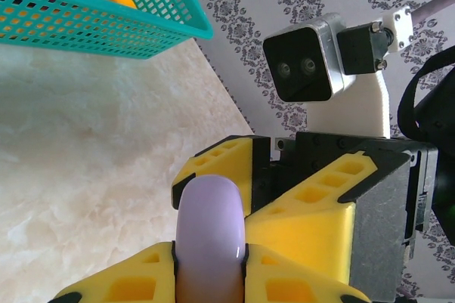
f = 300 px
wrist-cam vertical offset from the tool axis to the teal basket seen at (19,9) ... Up 72 mm
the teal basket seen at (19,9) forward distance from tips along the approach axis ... 190 mm
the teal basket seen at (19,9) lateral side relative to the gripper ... Left
